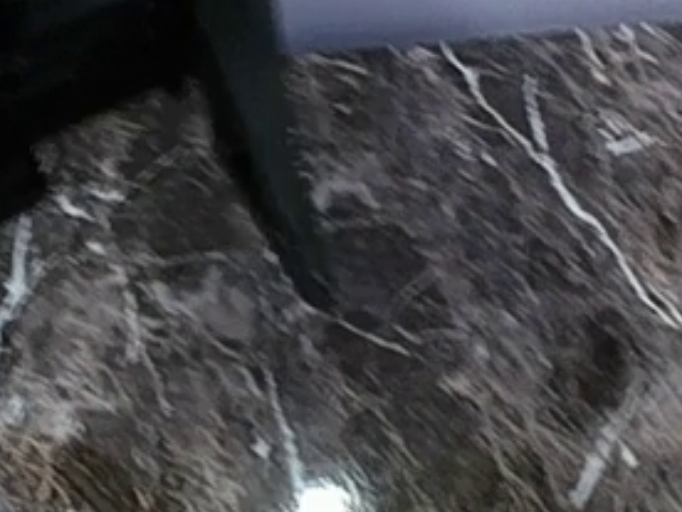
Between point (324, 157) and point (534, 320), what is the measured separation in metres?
0.17

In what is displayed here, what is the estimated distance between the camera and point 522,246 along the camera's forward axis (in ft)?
1.66

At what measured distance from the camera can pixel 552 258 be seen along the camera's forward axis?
0.50m

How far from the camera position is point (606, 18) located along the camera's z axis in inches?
28.00

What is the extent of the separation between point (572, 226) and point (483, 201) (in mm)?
58

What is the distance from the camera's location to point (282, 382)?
44.0 cm

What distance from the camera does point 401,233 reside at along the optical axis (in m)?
0.51

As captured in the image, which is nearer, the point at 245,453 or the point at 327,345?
the point at 245,453

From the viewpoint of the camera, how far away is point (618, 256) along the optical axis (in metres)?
0.51

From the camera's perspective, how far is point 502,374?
1.474 feet

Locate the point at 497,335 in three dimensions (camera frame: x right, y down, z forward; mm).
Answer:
(87, 44, 464)

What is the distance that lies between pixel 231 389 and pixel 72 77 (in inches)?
10.48

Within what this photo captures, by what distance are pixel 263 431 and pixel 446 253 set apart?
0.15 meters

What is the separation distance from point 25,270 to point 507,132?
32.7 centimetres

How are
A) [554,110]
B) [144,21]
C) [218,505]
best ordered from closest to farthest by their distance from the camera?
[144,21], [218,505], [554,110]

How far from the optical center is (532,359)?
1.495 feet

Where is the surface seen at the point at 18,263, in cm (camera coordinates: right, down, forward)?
(-18.9, 0.7, 47.5)

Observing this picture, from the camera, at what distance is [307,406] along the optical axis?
0.43 meters

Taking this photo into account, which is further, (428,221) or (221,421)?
(428,221)

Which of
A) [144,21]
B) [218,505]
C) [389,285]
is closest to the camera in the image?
[144,21]

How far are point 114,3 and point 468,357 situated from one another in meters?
0.32

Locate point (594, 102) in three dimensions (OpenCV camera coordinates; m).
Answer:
(0.186, -0.106, 0.594)

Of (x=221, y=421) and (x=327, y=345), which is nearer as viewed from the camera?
(x=221, y=421)
